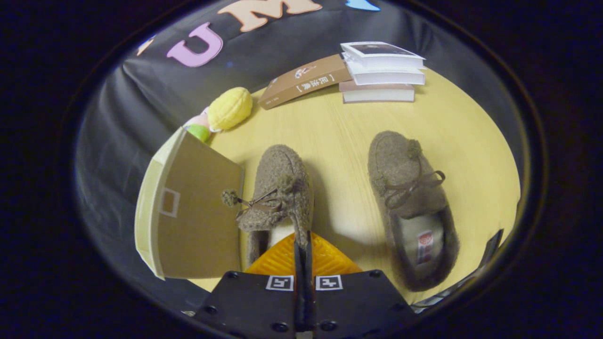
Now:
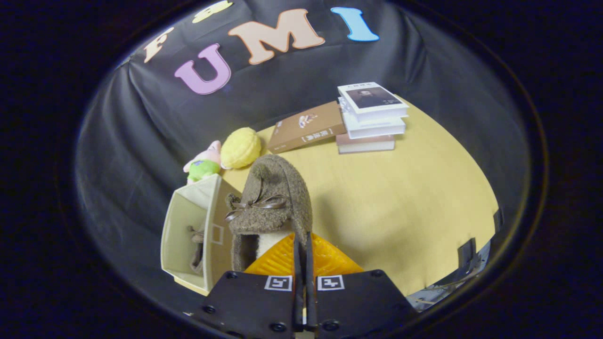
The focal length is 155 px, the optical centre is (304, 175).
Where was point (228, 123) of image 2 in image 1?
[220, 87]
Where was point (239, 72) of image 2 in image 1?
[231, 41]
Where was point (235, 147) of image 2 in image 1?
[221, 105]
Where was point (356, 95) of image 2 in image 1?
[361, 47]
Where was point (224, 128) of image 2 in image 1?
[216, 93]
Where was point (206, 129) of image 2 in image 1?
[199, 97]
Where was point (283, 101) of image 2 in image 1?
[281, 61]
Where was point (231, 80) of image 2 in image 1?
[223, 49]
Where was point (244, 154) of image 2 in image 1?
[230, 111]
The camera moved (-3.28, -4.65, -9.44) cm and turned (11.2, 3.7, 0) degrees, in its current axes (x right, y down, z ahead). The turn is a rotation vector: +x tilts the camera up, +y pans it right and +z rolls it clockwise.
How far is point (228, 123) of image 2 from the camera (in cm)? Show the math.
In image 1: (220, 87)
Lens distortion: too large to triangulate
Estimated depth: about 72.4 cm
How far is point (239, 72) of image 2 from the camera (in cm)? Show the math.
In image 1: (231, 41)
Lens distortion: too large to triangulate
Estimated depth: about 51.5 cm
